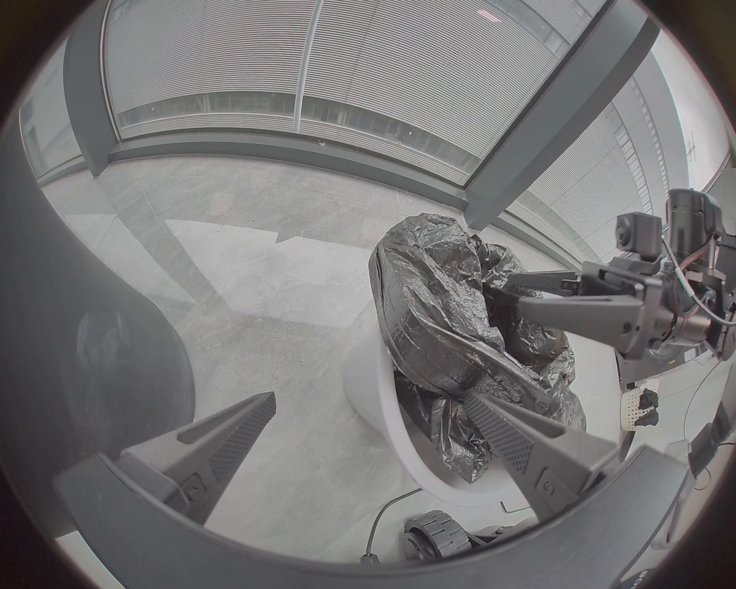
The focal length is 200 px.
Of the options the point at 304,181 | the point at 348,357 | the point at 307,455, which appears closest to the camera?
the point at 307,455

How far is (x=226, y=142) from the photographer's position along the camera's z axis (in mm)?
404

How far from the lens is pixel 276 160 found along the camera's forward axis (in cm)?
46.0

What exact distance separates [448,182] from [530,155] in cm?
29.9

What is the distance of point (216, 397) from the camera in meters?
0.230

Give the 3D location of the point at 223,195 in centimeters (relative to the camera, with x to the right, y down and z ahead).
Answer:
(-33.7, -22.9, 36.0)

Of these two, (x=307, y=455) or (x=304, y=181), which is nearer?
(x=307, y=455)

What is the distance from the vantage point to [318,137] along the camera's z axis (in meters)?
0.481

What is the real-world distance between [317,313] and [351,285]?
3.47 inches

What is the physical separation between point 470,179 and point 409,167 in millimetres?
209

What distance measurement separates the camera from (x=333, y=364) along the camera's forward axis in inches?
12.21

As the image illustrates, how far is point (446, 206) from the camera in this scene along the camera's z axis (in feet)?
1.996

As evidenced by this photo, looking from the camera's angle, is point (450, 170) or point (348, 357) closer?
point (348, 357)

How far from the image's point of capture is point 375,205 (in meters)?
0.494

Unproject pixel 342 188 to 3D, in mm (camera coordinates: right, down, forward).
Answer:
(-74, -279, 480)

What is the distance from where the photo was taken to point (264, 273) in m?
0.335

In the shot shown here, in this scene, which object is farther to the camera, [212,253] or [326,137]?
[326,137]

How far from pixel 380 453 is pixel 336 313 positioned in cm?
24.4

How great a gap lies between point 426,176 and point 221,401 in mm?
766

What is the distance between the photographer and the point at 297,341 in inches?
12.17

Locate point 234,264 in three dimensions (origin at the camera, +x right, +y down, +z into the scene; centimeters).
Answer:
(-25.3, -5.8, 32.1)

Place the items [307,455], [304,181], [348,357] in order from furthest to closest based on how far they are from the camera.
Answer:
[304,181] > [348,357] > [307,455]

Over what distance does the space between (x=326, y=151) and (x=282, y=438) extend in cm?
66.5
